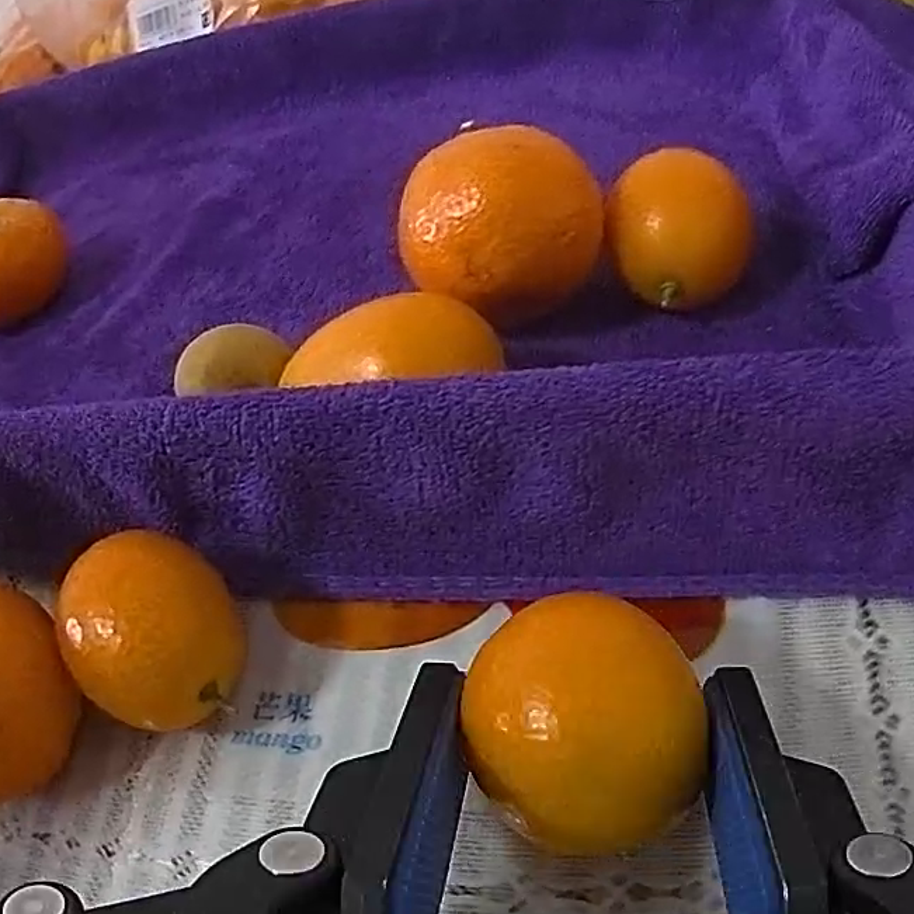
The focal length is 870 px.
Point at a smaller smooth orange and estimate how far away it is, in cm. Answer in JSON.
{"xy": [584, 725], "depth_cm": 9.7}
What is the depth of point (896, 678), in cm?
12.8
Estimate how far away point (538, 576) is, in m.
0.14
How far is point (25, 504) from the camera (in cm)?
13.8
